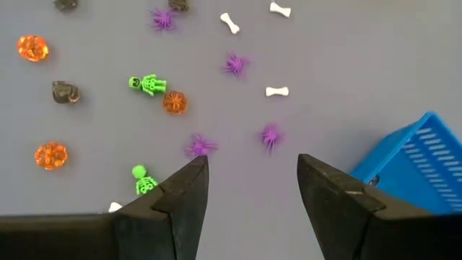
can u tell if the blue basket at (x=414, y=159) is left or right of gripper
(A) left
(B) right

(B) right

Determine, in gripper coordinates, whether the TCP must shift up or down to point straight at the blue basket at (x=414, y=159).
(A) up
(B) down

(B) down

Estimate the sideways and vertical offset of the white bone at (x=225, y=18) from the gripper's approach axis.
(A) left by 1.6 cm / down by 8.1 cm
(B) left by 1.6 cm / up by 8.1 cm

(B) left by 1.6 cm / up by 8.1 cm

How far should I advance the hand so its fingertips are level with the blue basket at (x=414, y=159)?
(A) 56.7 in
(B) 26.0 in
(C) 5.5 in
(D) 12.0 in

(C) 5.5 in

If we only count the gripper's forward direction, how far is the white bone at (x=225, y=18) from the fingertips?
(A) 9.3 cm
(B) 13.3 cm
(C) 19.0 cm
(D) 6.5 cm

(C) 19.0 cm

